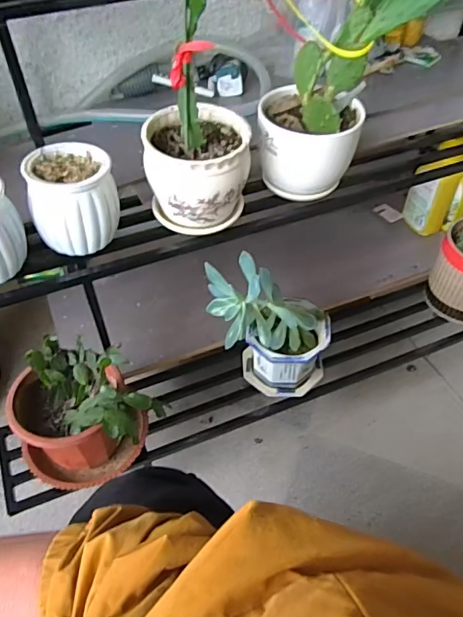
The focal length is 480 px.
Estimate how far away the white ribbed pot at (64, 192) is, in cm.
60.6
